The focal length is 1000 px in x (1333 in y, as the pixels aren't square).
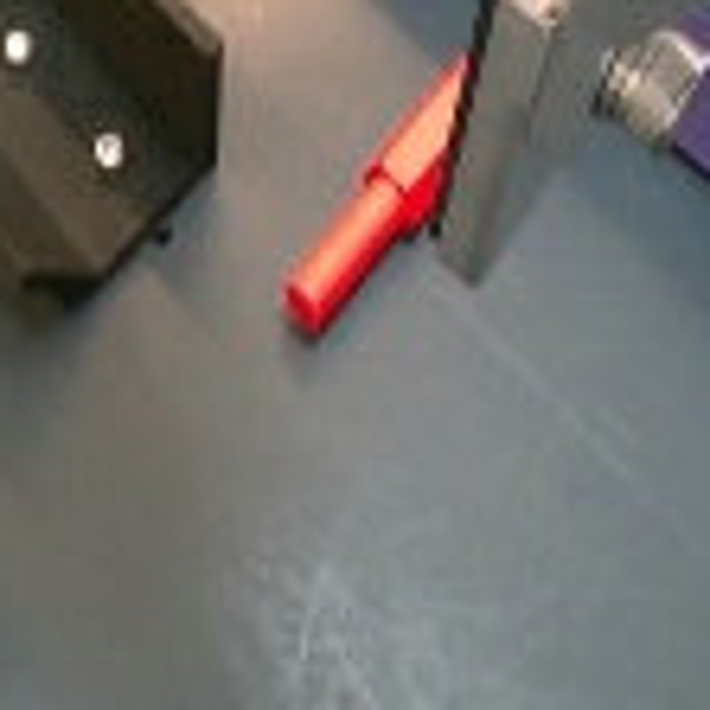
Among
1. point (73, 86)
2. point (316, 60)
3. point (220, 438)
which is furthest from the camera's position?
point (316, 60)

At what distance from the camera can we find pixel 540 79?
11.1cm

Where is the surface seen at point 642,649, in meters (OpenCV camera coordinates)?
(0.081, 0.062, 0.311)

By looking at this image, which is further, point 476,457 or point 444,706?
point 476,457

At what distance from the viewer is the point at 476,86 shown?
11.7 centimetres

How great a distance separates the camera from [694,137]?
0.37 m

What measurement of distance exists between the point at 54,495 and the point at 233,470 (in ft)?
0.18

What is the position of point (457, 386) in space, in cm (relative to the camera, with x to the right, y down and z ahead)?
(3.2, 0.7, 33.2)

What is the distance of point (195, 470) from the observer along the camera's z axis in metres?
0.31

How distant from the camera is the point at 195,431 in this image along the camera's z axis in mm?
314

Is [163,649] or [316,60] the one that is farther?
[316,60]

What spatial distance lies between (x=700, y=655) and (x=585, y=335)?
80 millimetres

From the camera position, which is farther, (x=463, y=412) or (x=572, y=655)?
(x=463, y=412)

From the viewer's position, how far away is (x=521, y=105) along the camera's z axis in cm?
11.4

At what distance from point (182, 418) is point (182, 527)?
0.03 m

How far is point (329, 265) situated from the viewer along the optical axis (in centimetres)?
32.2

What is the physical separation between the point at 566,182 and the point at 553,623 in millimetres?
121

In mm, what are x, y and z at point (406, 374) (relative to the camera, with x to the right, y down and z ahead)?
(16, 4, 331)

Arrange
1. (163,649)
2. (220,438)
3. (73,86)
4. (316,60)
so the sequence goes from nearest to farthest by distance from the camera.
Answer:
(163,649) < (220,438) < (73,86) < (316,60)

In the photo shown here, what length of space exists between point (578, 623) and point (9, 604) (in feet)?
0.54

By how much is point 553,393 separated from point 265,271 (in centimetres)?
9.7

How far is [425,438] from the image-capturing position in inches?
12.76

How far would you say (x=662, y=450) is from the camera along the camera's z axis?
33.5 cm
